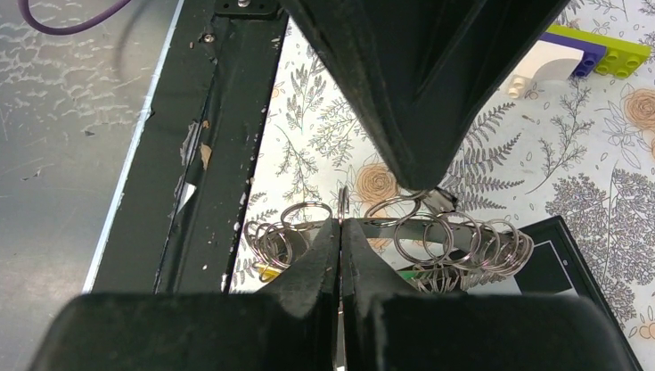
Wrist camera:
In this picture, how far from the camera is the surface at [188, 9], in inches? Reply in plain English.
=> The depth of the surface at [188, 9] is 16.7 inches.
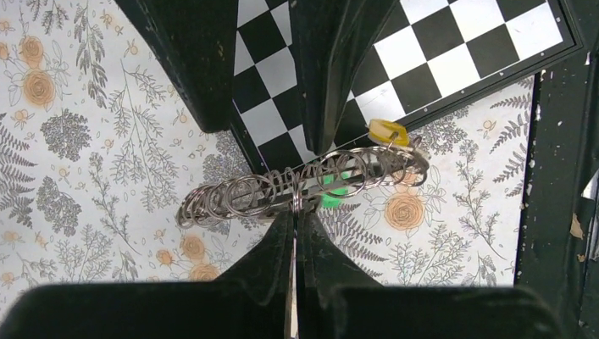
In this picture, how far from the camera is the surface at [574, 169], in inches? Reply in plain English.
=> The depth of the surface at [574, 169] is 13.3 inches.
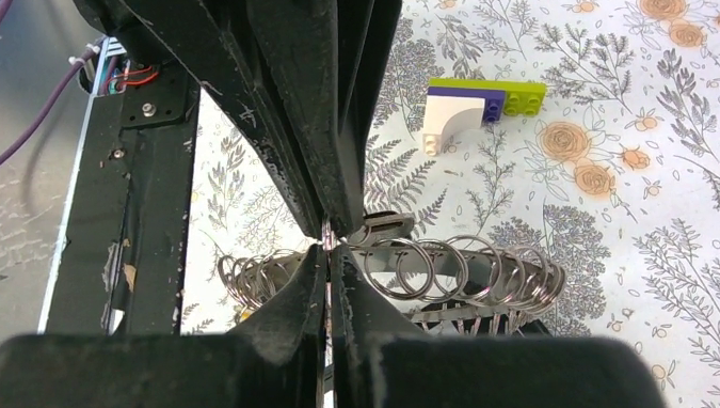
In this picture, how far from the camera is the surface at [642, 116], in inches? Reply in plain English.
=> The depth of the surface at [642, 116] is 15.9 inches.
